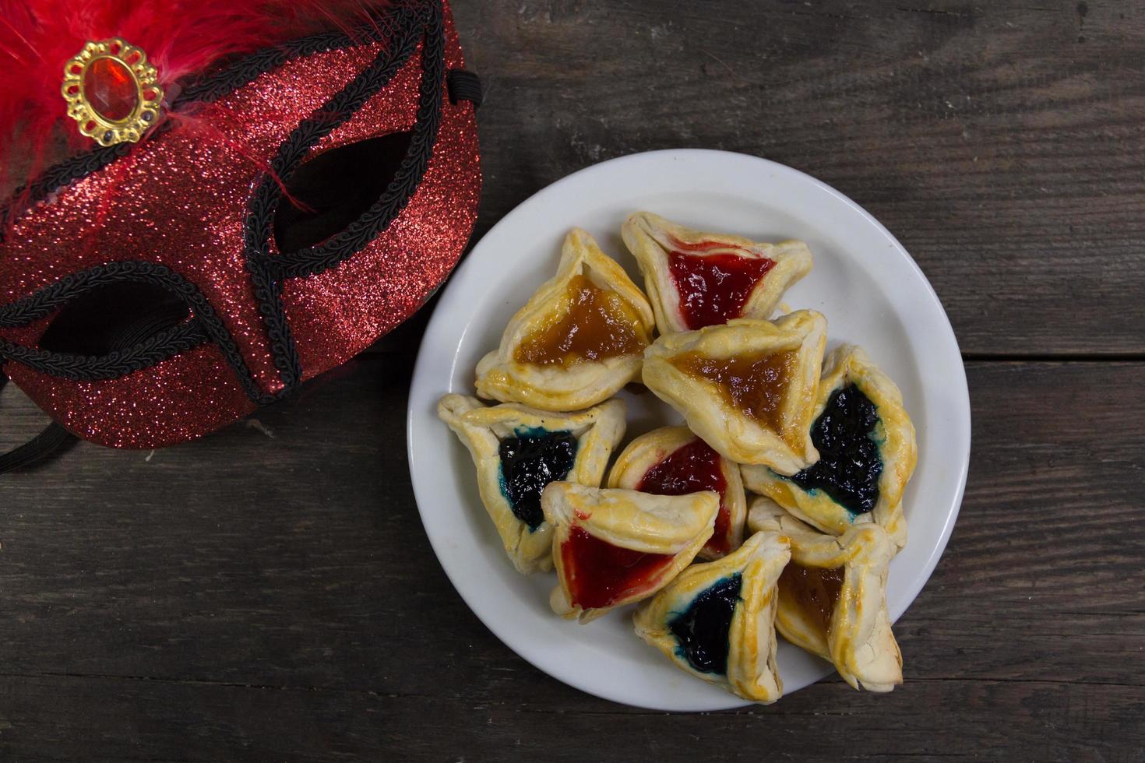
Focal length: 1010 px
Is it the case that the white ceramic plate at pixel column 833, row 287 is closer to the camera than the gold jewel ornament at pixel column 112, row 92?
No
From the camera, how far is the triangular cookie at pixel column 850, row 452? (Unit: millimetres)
About 312 millimetres
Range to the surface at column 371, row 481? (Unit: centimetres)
About 35.8 centimetres
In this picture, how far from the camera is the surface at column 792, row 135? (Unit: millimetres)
About 356 millimetres
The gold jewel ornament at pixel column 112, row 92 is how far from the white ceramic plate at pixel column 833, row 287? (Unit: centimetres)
About 22.0 centimetres
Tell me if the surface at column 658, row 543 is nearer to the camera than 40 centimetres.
Yes
